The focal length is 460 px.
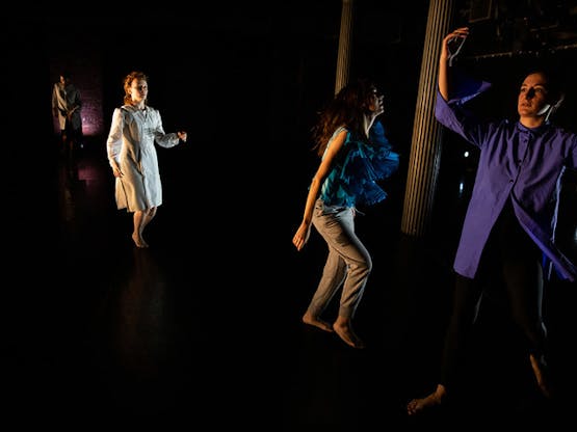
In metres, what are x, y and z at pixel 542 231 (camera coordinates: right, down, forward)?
(1.13, 0.07, 2.05)

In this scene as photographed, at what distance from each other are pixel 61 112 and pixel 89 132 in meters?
2.67

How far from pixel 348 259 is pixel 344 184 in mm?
459

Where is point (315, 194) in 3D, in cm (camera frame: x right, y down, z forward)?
(15, -12, 262)

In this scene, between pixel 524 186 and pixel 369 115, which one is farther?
pixel 369 115

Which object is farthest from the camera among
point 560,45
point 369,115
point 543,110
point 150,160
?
point 560,45

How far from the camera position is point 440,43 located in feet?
16.4

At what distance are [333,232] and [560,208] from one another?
620cm

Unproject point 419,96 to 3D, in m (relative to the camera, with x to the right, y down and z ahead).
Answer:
(1.53, -1.41, 5.37)

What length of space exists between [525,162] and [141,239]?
3.74 metres

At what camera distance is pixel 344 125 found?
8.88 feet

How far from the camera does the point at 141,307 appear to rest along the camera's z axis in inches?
133

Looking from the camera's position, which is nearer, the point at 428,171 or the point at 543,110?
the point at 543,110

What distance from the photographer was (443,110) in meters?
2.20

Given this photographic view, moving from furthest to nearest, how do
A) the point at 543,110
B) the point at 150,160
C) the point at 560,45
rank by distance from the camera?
the point at 560,45
the point at 150,160
the point at 543,110

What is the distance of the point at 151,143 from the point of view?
450cm

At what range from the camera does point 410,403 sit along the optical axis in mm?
2381

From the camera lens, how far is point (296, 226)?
5.90 meters

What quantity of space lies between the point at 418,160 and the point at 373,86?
2889mm

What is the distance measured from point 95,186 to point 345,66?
4.58 m

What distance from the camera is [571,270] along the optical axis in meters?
2.11

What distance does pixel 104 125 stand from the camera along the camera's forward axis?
42.6 ft

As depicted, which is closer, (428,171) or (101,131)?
(428,171)
